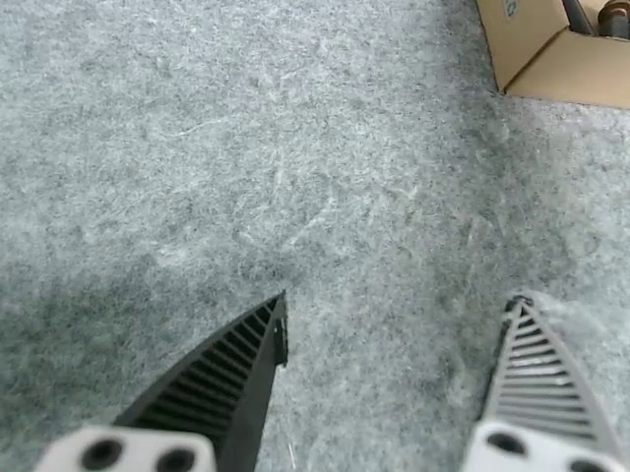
Query: how far away is the grey worktop @ (296, 147) from the camera in this shot
I need it in centimetres.
Result: 21.4 cm
Query: The spot at pixel (193, 450) closer than the spot at pixel (45, 138)? (yes/no)
Result: Yes
Query: distance camera the spot at pixel (391, 382)
I need it in centimetres.
Result: 18.3 cm
Query: Work out how far the spot at pixel (420, 394) is from the camera's viewpoint. I need it in centimetres.
Result: 18.4 cm
Query: Could you estimate how far the spot at pixel (62, 245) is from the camera? I need it in centimetres.
Result: 17.5 cm
